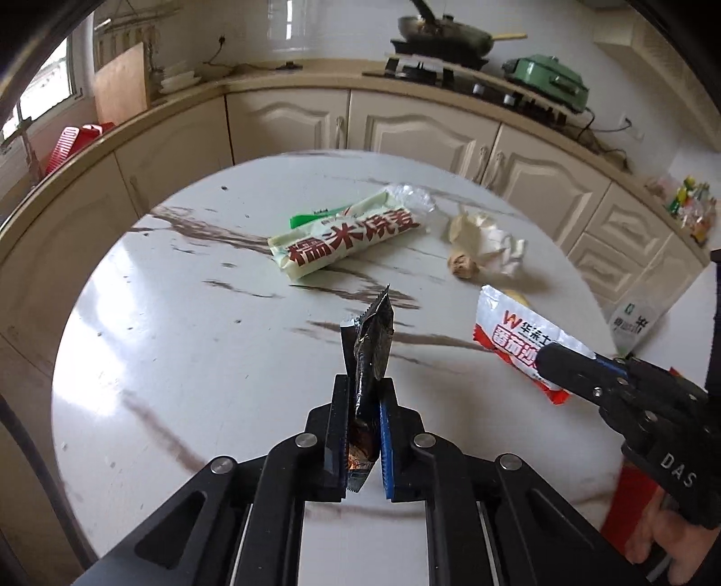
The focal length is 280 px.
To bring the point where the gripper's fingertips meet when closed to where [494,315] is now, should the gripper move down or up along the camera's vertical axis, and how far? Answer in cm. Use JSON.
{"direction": "up", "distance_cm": 3.3}

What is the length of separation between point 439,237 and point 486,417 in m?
0.183

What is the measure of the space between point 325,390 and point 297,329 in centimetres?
5.1

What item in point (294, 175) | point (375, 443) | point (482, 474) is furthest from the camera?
point (294, 175)

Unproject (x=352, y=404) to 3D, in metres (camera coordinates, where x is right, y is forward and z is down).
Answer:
(-0.003, 0.104, 0.035)

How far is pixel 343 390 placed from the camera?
0.344ft

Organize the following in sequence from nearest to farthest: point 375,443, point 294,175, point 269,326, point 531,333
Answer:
point 375,443 < point 531,333 < point 269,326 < point 294,175

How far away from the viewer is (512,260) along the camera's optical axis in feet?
0.713

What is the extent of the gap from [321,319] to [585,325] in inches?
10.34

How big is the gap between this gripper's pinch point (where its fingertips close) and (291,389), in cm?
6.3

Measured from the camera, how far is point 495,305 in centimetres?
16.1

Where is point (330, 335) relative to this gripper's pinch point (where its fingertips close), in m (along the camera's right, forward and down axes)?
(-0.021, 0.069, -0.019)

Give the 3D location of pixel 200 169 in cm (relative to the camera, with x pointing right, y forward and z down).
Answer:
(-46.8, 65.5, -41.9)

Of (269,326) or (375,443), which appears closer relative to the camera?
(375,443)

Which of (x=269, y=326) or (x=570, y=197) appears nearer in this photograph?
(x=269, y=326)

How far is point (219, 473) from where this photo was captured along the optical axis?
0.207ft

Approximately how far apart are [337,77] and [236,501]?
82.5 centimetres

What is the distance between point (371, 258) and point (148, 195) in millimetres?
622

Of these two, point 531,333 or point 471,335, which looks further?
point 471,335

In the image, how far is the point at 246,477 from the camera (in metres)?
0.069

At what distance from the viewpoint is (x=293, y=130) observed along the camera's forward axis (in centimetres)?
69.4

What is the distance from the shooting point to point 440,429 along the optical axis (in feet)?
0.533

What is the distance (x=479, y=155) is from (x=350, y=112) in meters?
0.370

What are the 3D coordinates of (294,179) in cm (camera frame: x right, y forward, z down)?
(-8.5, 33.2, -17.4)

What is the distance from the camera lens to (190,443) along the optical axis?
14.4cm

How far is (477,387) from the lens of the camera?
18.2cm

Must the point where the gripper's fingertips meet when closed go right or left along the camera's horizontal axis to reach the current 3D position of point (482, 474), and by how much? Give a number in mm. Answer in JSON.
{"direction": "right", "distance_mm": 36}
